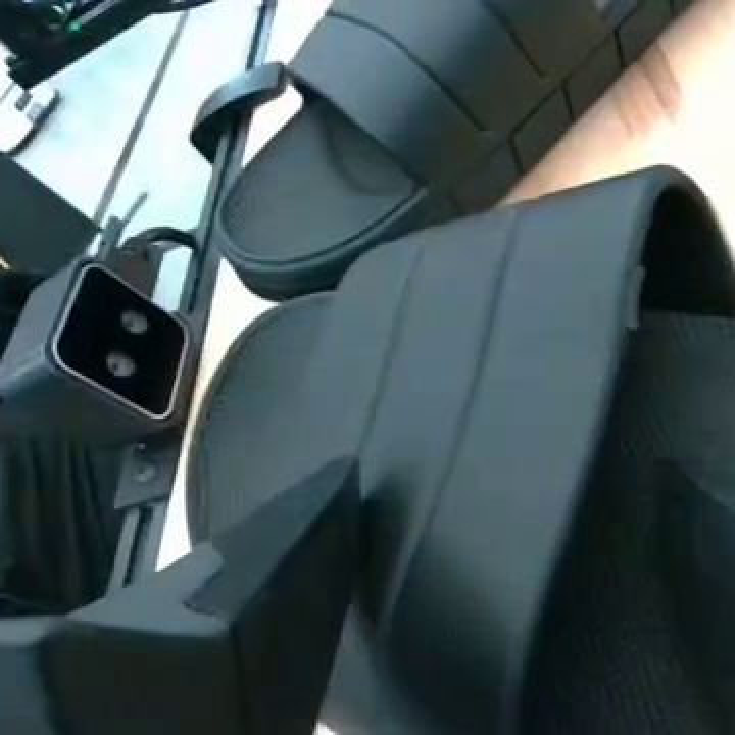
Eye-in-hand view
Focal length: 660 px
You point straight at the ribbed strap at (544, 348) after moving 0 inches right and 1 inch up.
